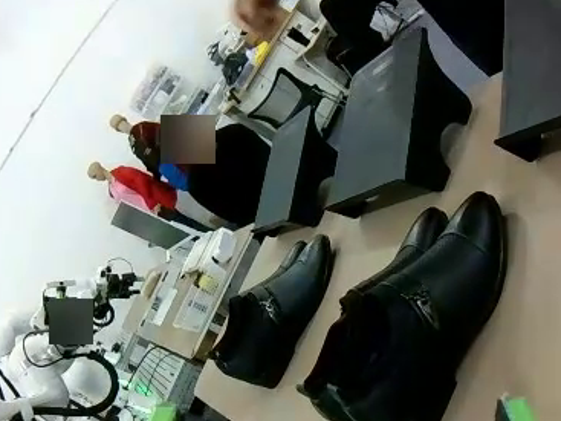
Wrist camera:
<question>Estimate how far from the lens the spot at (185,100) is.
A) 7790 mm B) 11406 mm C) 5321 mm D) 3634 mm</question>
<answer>C</answer>
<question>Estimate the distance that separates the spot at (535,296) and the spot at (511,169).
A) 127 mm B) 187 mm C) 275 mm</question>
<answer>B</answer>
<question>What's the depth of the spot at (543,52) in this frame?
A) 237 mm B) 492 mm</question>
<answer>B</answer>
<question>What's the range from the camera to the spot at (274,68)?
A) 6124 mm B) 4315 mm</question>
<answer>B</answer>
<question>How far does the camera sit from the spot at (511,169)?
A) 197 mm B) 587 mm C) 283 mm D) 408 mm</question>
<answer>B</answer>
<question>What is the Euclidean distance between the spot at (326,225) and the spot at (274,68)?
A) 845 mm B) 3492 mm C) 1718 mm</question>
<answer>B</answer>
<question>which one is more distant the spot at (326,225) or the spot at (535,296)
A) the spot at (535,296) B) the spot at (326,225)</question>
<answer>B</answer>
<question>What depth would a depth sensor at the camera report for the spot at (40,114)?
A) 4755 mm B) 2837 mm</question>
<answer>A</answer>
